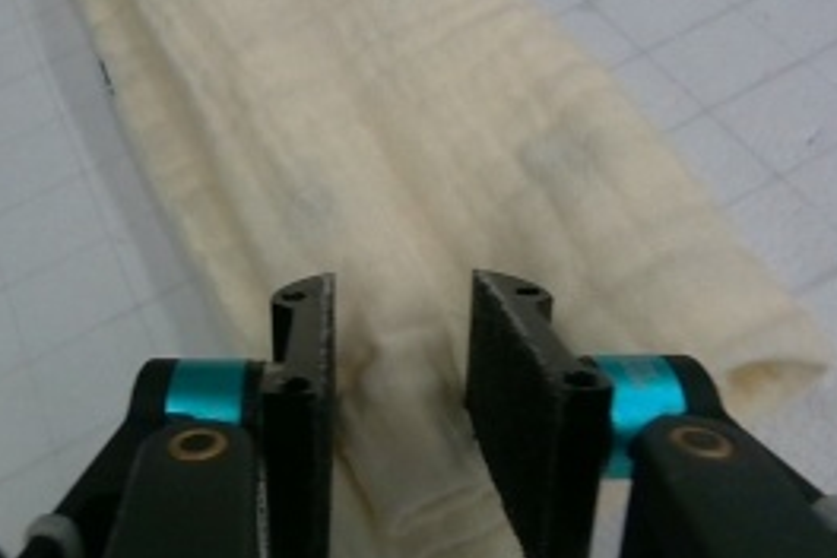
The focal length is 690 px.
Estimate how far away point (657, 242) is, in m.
0.113
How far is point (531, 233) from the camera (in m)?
0.121
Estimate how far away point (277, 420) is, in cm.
7.0
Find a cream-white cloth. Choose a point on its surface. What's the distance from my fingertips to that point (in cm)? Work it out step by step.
Where the fingertips would meet: at (386, 347), depth ≈ 11.2 cm
Cream-white cloth: at (385, 141), depth ≈ 14.4 cm
Ahead = object depth - fingertip depth = 14.4 - 11.2 = 3.2 cm
Right of the fingertips ≈ 0.2 cm
Down from the fingertips ≈ -4.1 cm
Straight-line distance = sqrt(ahead^2 + right^2 + down^2) = sqrt(3.2^2 + 0.2^2 + (-4.1)^2) = 5.2 cm
